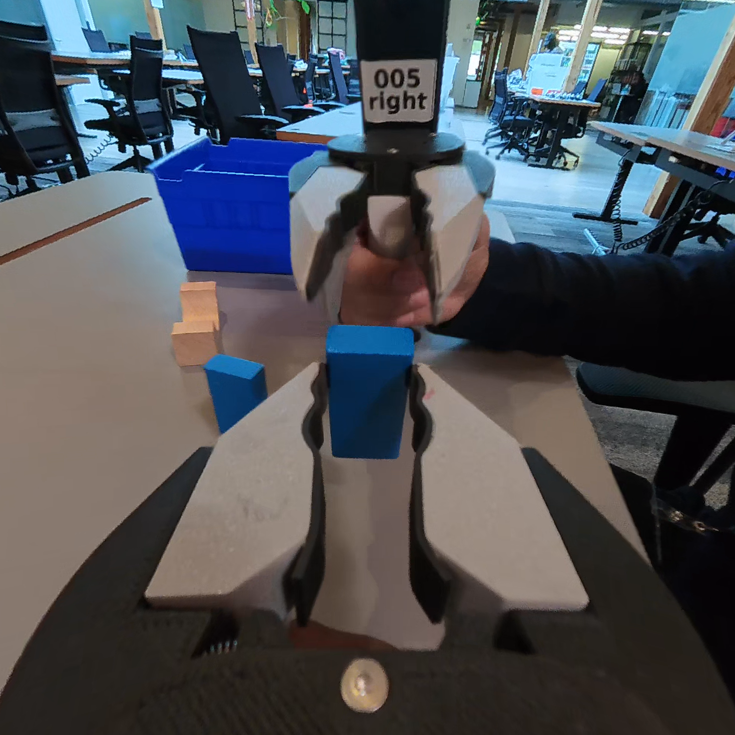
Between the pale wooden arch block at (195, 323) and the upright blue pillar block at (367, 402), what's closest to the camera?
upright blue pillar block
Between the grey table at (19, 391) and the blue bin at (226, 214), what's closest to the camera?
grey table
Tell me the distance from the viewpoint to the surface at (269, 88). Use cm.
259.4
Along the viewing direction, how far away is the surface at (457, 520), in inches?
2.9
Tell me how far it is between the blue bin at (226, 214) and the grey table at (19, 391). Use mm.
244
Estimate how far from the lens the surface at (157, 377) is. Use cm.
30.5
